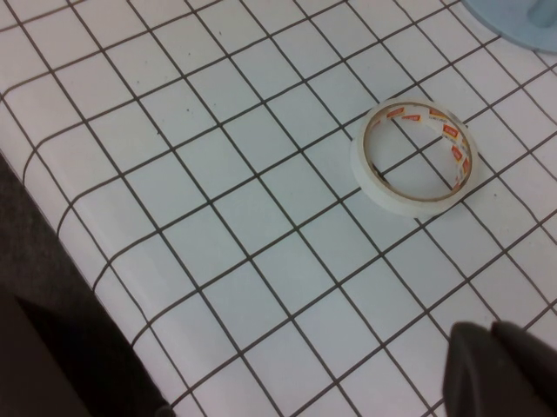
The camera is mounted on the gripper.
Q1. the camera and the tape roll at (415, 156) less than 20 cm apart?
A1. No

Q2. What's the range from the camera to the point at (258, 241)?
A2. ~35.2 cm

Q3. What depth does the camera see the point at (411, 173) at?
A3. ~39.0 cm

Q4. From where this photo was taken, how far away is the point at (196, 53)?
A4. ~40.1 cm

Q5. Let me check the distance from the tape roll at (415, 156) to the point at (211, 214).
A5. ~16.0 cm

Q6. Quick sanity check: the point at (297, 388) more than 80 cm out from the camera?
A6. No

